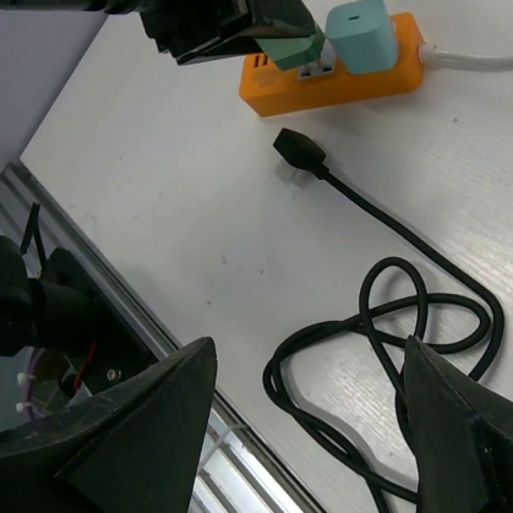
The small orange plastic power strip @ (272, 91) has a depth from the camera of 40.6cm.
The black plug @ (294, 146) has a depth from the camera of 38.0cm.
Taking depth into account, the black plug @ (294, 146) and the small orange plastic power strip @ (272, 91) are 6.5cm apart.
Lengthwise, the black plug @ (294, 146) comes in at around 4.4cm.
